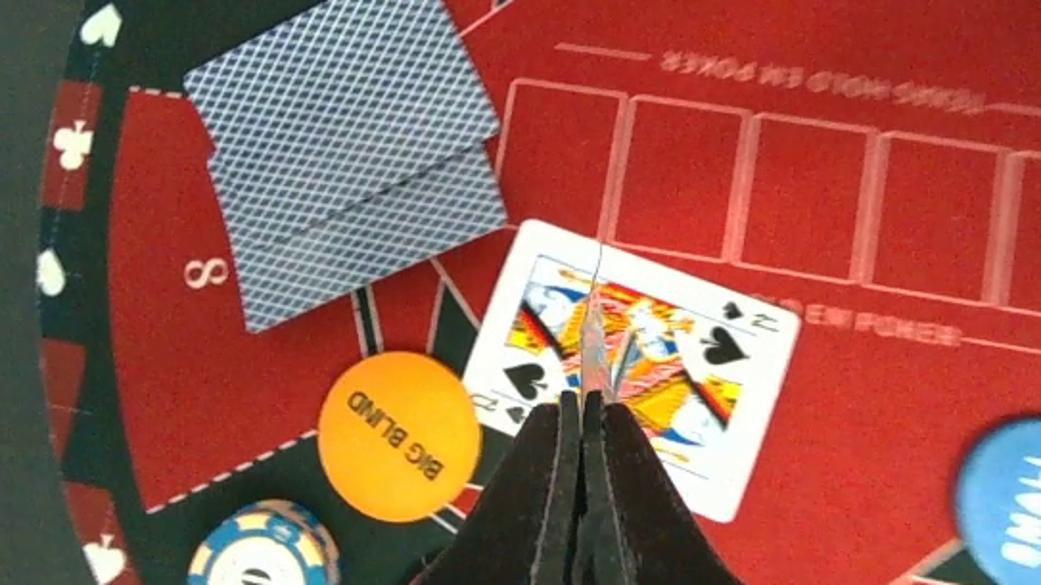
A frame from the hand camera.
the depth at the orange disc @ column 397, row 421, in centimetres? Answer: 22.1
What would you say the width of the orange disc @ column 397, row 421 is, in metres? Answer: 0.049
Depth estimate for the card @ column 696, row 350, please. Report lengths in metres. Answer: 0.215
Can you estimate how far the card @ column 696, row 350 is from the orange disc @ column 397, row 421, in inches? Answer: 3.5
